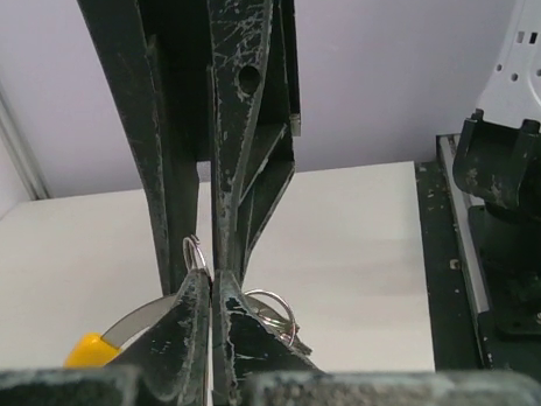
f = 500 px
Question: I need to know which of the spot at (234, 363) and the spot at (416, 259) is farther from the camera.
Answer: The spot at (416, 259)

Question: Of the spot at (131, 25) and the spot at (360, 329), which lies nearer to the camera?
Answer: The spot at (131, 25)

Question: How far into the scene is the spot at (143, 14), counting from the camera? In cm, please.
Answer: 16.3 cm

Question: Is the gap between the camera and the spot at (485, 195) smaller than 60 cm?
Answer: Yes

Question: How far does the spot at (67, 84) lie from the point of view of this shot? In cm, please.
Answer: 83.0 cm

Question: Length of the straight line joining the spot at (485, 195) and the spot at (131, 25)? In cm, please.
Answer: 35.9 cm

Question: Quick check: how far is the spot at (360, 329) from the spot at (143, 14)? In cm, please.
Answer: 37.5 cm

